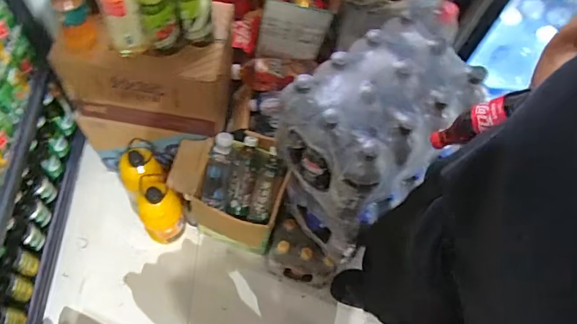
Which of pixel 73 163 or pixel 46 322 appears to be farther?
pixel 73 163

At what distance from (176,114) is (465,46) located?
684 millimetres

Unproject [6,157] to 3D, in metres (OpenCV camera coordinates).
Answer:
(-0.627, -0.011, 0.939)

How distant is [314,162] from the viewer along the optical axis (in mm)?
840

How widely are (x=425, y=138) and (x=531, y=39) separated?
707mm

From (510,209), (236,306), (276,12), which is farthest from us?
(236,306)

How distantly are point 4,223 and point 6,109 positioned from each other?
27.8 centimetres

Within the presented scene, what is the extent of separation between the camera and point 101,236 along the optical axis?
53.68 inches

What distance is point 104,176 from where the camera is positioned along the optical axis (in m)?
1.44

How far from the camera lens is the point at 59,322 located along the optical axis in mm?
1202

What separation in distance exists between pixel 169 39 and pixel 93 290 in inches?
31.39

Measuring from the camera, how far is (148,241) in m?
1.35

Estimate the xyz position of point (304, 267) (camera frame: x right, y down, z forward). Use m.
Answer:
(0.038, 0.281, 1.203)

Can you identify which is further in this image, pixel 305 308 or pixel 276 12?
pixel 305 308

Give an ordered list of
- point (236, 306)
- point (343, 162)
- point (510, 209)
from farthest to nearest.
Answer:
point (236, 306) → point (343, 162) → point (510, 209)

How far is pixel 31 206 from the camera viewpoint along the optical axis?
1.10 meters

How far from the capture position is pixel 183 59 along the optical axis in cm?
95.9

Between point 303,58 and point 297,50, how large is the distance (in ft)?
0.11

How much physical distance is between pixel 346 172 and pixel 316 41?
50.3 cm

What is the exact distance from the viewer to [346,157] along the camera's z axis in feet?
2.52

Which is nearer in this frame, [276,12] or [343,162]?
[343,162]

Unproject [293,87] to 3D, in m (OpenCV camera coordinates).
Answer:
(0.005, -0.125, 0.785)

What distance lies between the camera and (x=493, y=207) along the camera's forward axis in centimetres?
33.3
